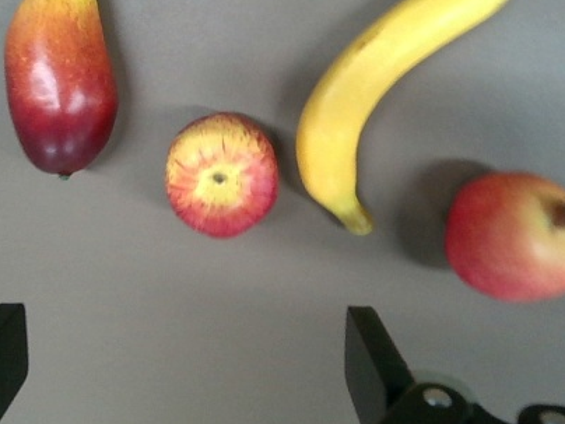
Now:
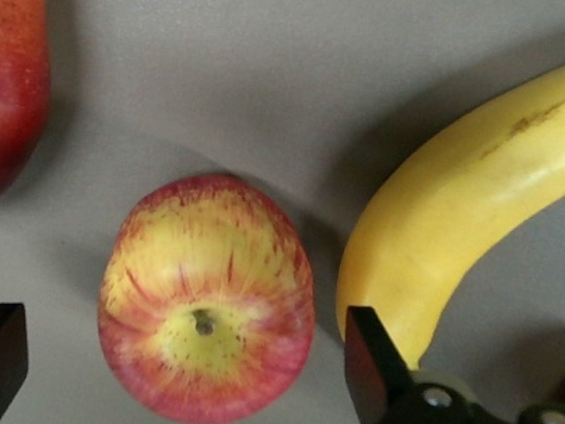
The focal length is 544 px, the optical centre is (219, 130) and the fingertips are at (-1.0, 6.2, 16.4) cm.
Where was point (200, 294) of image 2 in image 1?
[212, 162]
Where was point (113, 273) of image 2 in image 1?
[169, 165]
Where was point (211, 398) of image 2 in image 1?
[231, 216]
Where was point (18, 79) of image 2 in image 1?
[101, 82]
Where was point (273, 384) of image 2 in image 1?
[260, 202]
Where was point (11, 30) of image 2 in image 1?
[94, 58]
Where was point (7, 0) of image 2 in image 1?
[88, 44]
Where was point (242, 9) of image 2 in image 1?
[209, 21]
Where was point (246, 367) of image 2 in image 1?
[244, 196]
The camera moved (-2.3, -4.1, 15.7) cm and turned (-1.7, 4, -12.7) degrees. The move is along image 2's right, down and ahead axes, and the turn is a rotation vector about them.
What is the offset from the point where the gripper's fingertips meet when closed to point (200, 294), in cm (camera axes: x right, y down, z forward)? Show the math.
In image 1: (212, 162)
Lens distortion: small
With the camera's turn undone = (212, 162) rotated by (1.7, -4, 12.7) degrees = (169, 140)
Disparity in y = 140 - 294 = -154 px
Pixels from centre = 140 - 130 = 10 px
Depth = (focal length * move down - pixels from centre * move ahead) / disparity = (544 * (-4.1) - 10 * 15.7) / (-154) = (-2230.4 - 157) / (-154) = -2387.4 / (-154) = 15.5 cm
Right of the camera = (x - centre x) * depth / focal length = (200 - 219) * 15.5 / 544 = -0.5 cm
Down from the camera = (y - centre y) * depth / focal length = (294 - 130) * 15.5 / 544 = 4.7 cm
Offset = (right, down, depth) - fingertips = (-0.5, 4.7, 15.5) - (-1.0, 6.2, 16.4) = (0.5, -1.5, -0.9) cm
Would the fingertips close on that exact spot? maybe
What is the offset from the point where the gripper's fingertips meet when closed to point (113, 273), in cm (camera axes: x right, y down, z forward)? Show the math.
In image 1: (169, 165)
Lens distortion: small
With the camera's turn undone = (169, 165) rotated by (1.7, -4, 12.7) degrees = (126, 133)
Disparity in y = 133 - 273 = -140 px
Pixels from centre = 133 - 130 = 3 px
Depth = (focal length * move down - pixels from centre * move ahead) / disparity = (544 * (-4.1) - 3 * 15.7) / (-140) = (-2230.4 - 47.1) / (-140) = -2277.5 / (-140) = 16.3 cm
Right of the camera = (x - centre x) * depth / focal length = (113 - 219) * 16.3 / 544 = -3.2 cm
Down from the camera = (y - centre y) * depth / focal length = (273 - 130) * 16.3 / 544 = 4.3 cm
Offset = (right, down, depth) - fingertips = (-3.2, 4.3, 16.3) - (-1.0, 6.2, 16.4) = (-2.2, -1.9, -0.1) cm
Would the fingertips close on that exact spot? no
